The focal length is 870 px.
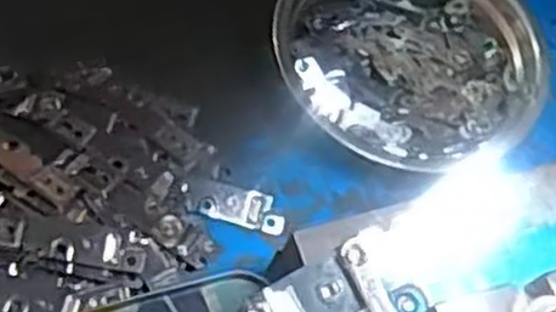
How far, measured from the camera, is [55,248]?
17.29 inches

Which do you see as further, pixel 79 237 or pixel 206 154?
pixel 206 154

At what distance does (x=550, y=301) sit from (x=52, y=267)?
0.231 metres

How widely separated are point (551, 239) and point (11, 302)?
9.93 inches

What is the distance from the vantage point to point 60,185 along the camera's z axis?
45.6cm

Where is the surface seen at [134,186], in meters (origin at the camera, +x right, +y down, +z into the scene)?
(-0.077, 0.016, 0.462)

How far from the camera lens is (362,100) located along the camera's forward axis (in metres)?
0.496

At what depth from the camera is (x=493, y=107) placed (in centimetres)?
49.9

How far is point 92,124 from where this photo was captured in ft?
1.584

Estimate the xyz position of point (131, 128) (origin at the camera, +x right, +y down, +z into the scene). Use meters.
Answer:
(-0.082, -0.015, 0.485)

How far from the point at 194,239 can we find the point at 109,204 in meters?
0.048

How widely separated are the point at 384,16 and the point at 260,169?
0.392 ft

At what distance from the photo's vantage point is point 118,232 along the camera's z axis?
446 millimetres

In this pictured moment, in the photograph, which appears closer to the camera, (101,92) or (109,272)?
(109,272)

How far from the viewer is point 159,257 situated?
447 mm

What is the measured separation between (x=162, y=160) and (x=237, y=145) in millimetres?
46

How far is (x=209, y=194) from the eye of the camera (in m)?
0.477

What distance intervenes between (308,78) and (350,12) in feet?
0.173

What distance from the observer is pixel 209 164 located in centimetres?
48.7

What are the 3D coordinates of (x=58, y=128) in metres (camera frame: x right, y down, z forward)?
(-0.122, -0.015, 0.479)
